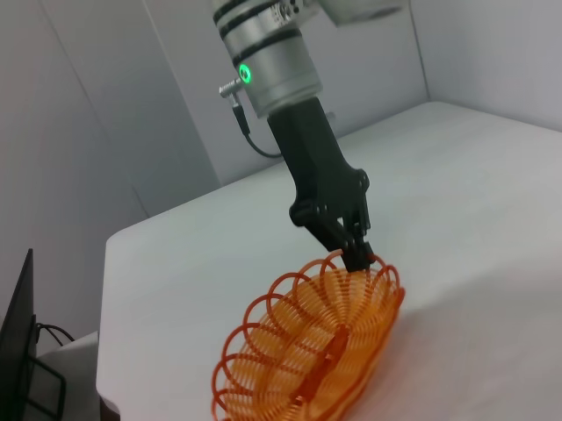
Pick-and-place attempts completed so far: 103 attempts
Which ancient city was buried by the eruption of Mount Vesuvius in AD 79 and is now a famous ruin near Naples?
Pompeii
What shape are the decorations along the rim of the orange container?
They are rounded, overlapping loops.
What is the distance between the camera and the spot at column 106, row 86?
Approx. 116.4 centimetres.
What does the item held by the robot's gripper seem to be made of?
Woven plastic
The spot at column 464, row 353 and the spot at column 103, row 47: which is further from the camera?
The spot at column 103, row 47.
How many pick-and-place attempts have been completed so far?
103 attempts have been completed so far.
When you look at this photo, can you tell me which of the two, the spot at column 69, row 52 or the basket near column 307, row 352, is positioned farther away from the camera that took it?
The spot at column 69, row 52.
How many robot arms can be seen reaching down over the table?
There is one robot arm.
